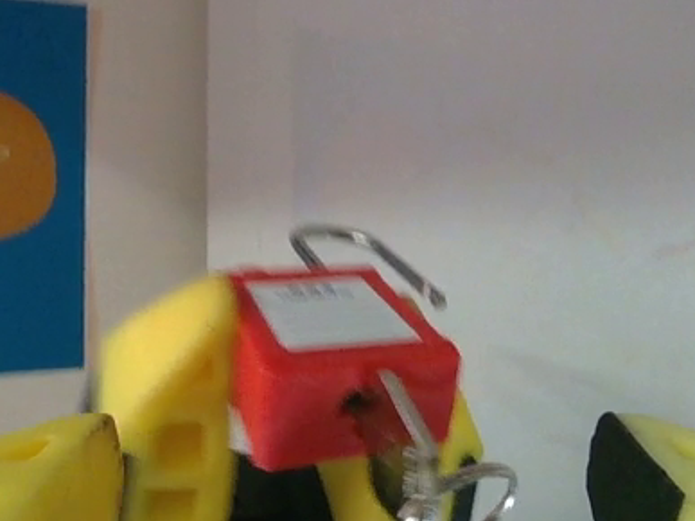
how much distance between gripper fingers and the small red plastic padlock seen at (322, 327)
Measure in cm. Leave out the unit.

3.9

